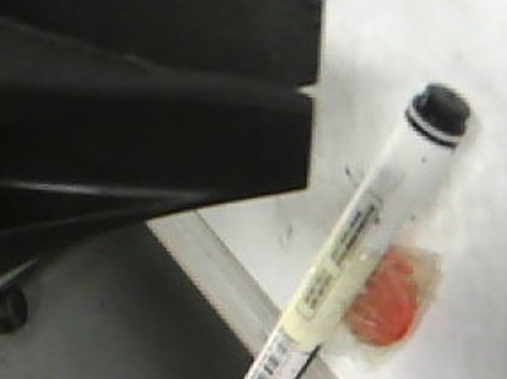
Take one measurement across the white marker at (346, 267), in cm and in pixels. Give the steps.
Physical size ≈ 1.5 cm
Endpoints: (319, 250), (366, 279)
Apparent size = √((366 - 319)² + (279 - 250)²) = 55 px
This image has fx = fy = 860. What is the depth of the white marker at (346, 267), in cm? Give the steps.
Distance = focal length × physical size / apparent size = 860 × 1.5 / 55 = 23.5 cm
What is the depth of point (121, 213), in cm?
16.8
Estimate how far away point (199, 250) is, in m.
0.315
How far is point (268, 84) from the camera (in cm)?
16.8
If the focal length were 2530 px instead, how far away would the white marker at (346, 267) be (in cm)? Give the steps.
Distance = focal length × physical size / apparent size = 2530 × 1.5 / 55 = 69.0 cm
